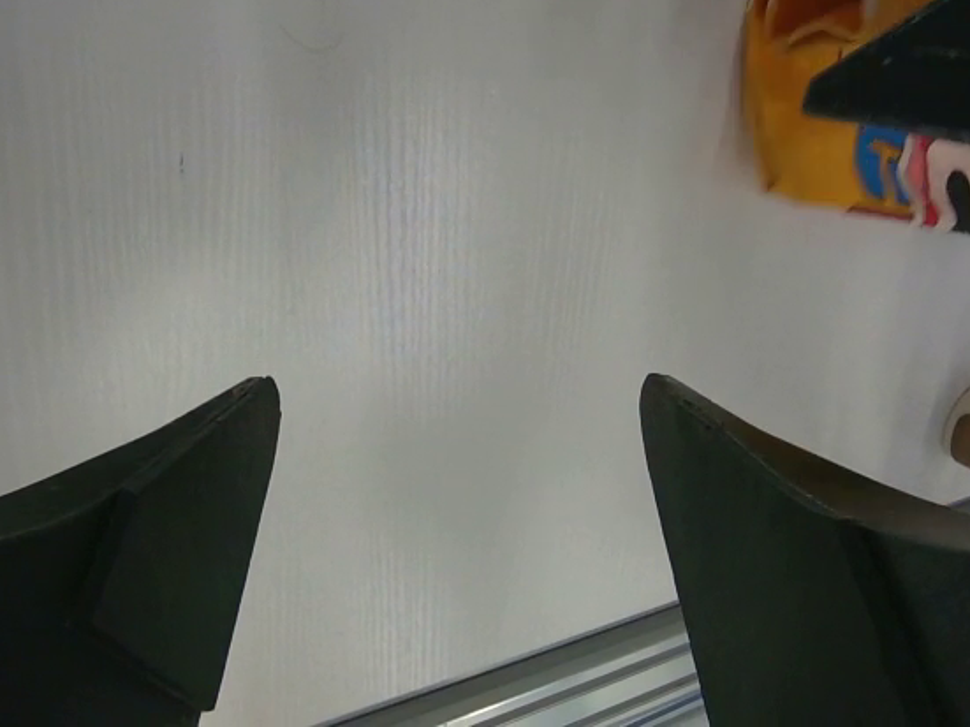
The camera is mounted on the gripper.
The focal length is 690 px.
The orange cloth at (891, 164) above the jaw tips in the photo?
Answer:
Yes.
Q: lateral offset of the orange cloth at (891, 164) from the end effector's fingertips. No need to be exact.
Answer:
8 inches right.
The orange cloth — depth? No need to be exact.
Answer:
About 13 inches.
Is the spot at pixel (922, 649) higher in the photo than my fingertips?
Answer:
No.
